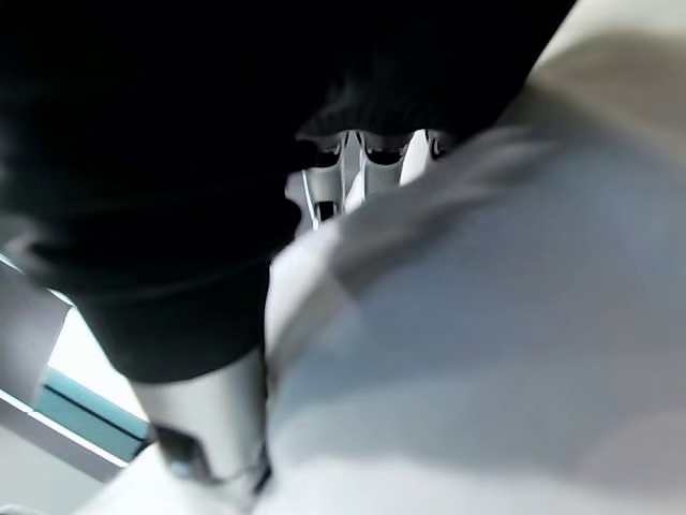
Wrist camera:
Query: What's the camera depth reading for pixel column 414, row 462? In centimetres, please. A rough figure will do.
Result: 7
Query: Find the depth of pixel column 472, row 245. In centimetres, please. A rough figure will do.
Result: 9
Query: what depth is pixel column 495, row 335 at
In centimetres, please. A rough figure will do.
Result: 8
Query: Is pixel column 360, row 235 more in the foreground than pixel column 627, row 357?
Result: Nope
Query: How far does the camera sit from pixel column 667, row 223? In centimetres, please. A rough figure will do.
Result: 8
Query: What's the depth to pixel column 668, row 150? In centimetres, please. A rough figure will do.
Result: 9
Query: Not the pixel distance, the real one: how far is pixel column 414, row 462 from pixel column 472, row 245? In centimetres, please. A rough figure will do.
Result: 6
